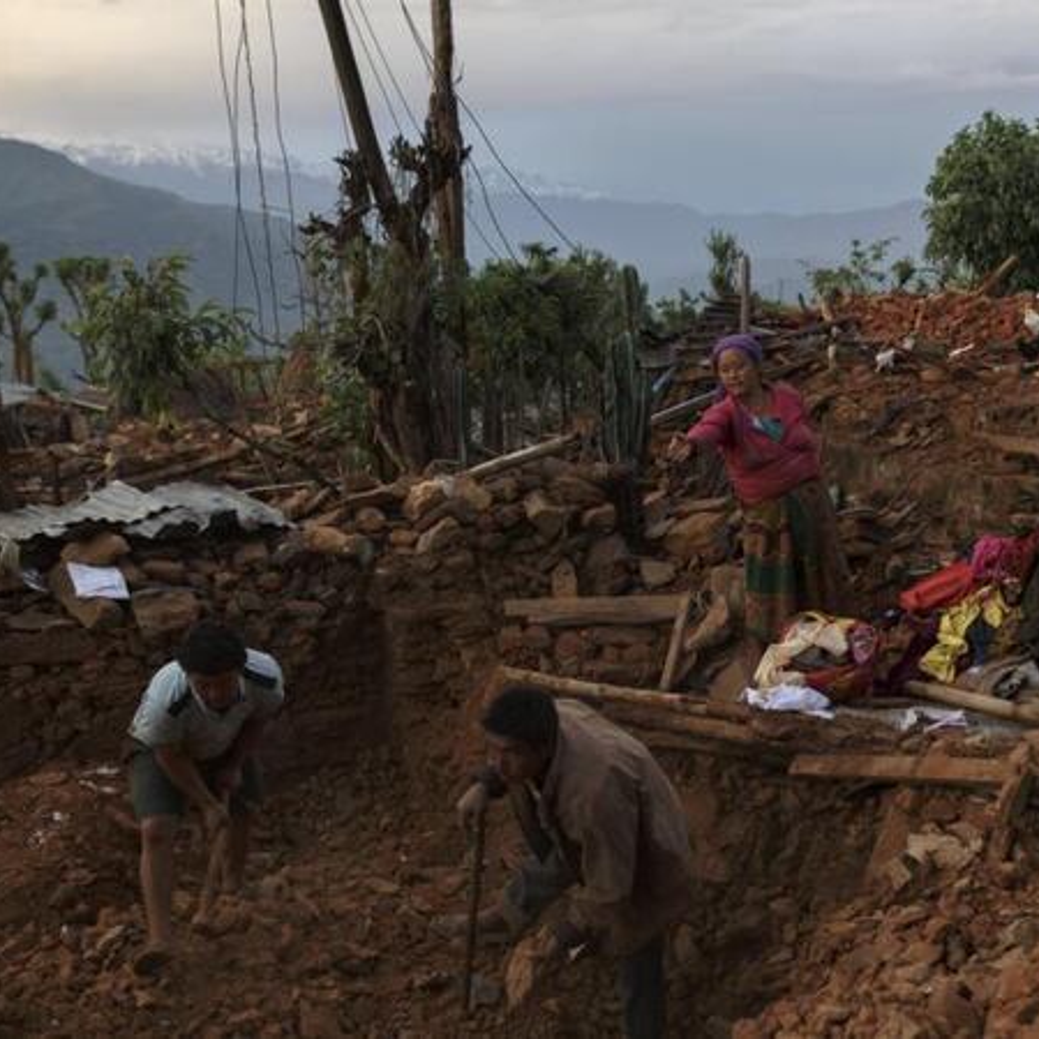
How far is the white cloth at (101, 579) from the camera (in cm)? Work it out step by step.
Opposite edges: (68, 579), (127, 581)
Physical size ≈ 29.6 cm
Size in pixels = √((127 - 68)² + (581 - 579)²) = 59 px
Focal length ≈ 1240 px
Distance = focal length × physical size / size in pixels = 1240 × 29.6 / 59 = 622.1 cm
